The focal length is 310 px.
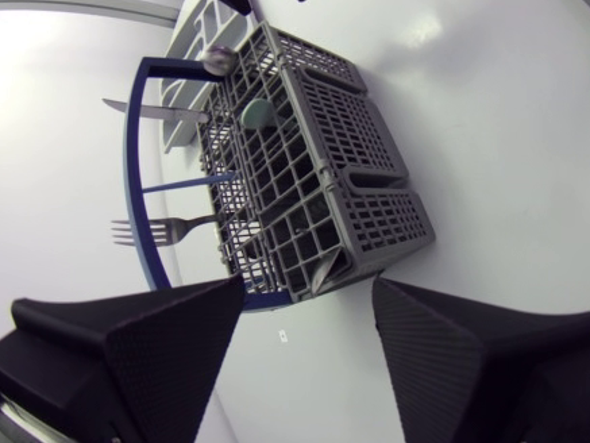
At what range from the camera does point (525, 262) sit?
0.19 meters

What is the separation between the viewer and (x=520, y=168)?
0.18 meters

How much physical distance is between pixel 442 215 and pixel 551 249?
10.1 cm

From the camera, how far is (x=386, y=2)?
25.5 cm

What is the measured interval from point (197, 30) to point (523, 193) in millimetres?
665

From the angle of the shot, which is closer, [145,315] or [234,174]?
[145,315]

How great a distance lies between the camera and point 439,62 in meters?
0.23

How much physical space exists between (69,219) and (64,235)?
4.6cm

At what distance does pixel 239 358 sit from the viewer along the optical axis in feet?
1.76

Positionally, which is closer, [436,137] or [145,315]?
[145,315]

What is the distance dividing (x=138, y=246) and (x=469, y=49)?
294 millimetres

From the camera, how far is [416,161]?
25.6 cm

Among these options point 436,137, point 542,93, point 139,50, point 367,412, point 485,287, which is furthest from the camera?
point 139,50

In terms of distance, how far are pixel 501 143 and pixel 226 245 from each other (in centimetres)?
25.4

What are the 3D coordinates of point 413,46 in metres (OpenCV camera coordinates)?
(0.111, -0.167, 0.241)

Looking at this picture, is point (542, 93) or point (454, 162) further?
point (454, 162)

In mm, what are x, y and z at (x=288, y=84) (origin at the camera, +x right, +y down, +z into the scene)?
(-6, -95, 198)

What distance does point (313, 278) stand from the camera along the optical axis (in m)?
0.19

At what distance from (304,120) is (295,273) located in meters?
0.10

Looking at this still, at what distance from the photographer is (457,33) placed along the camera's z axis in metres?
0.21

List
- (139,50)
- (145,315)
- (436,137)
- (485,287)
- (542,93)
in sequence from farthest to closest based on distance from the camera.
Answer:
(139,50) > (436,137) > (485,287) > (542,93) > (145,315)

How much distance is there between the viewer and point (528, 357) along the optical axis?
0.116 feet

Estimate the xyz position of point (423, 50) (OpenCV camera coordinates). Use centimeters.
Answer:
(11.8, -15.9, 23.5)
